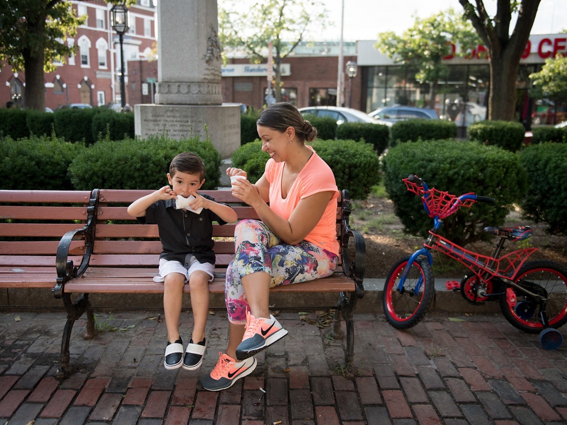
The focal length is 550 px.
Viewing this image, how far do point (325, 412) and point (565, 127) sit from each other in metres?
11.2

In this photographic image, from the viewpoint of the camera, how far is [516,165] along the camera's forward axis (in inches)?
186

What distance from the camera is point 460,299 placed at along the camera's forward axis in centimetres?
433

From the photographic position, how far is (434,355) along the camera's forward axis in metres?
3.63

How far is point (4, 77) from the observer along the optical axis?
39446mm

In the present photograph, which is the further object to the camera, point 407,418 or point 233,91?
point 233,91

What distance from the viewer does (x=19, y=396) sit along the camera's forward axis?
303 cm

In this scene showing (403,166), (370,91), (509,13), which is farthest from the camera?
(370,91)

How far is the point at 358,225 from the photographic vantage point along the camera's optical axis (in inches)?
256

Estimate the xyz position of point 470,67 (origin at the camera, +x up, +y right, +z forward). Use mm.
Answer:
(7938, 10270, 30150)

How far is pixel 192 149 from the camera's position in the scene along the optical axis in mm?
4796

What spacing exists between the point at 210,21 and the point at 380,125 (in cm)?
470

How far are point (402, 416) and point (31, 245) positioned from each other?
8.79 ft

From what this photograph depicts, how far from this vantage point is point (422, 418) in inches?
115

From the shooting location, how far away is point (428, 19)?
28481 mm

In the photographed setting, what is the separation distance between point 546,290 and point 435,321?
812mm

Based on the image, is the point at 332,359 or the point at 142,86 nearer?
the point at 332,359

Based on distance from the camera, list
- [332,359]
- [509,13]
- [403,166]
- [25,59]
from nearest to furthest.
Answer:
[332,359] → [403,166] → [509,13] → [25,59]

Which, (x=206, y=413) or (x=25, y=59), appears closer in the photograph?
(x=206, y=413)

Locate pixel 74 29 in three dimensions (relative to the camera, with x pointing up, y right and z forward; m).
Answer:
(7.15, -8.15, 21.14)

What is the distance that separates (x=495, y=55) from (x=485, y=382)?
9987 millimetres

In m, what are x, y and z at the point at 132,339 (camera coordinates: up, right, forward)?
(-0.89, -1.06, 3.80)

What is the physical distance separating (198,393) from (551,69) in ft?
83.3
